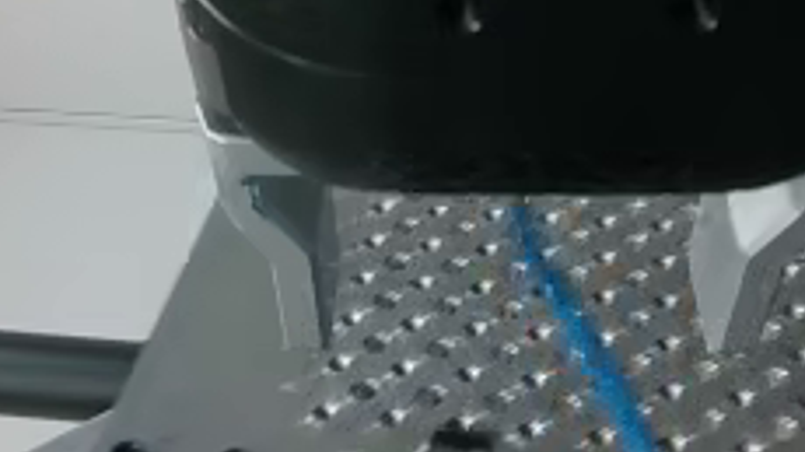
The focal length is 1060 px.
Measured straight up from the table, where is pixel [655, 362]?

0.0 cm

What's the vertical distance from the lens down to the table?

23.3 cm

